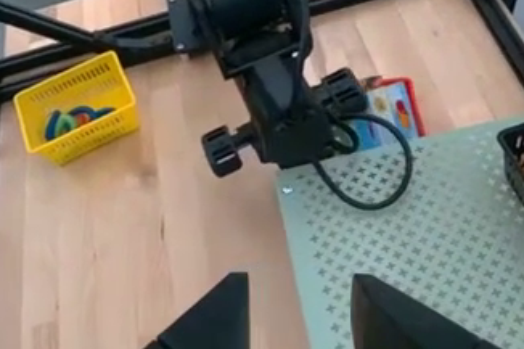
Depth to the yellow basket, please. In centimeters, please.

74.4

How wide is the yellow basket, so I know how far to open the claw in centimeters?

15.7

